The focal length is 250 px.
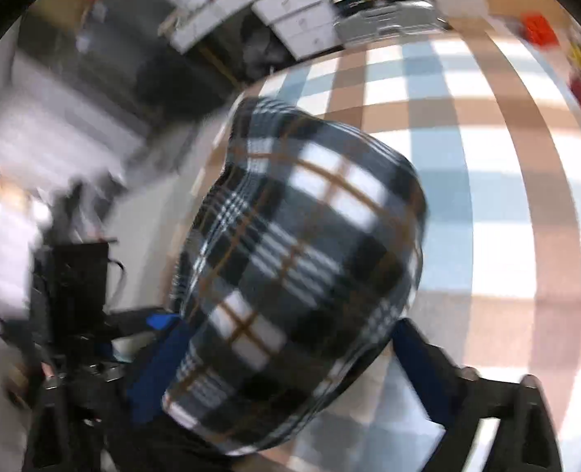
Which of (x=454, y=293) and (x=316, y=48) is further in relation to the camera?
(x=316, y=48)

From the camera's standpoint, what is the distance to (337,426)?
18.1cm

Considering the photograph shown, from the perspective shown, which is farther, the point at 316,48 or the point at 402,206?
the point at 316,48

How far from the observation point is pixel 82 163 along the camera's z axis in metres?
2.093

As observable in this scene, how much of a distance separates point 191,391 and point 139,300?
29.6cm

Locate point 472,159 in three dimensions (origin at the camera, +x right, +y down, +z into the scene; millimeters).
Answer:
(195, -84, 212)

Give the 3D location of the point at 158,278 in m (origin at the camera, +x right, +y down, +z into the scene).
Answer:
(-0.217, 0.068, 0.372)

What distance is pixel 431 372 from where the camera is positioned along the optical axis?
70 mm

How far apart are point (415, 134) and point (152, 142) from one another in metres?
2.752

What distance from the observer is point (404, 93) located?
0.969 ft

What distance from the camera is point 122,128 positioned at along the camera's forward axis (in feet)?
6.637

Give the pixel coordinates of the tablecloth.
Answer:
(509, 209)

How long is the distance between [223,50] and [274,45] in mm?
507

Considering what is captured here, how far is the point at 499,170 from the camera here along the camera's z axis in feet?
0.625

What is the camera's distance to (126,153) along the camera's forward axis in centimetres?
241.1

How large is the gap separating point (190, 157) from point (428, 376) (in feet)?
5.789

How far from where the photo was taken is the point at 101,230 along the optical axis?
0.880 meters

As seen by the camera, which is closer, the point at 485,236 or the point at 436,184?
the point at 485,236

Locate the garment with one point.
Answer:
(305, 258)
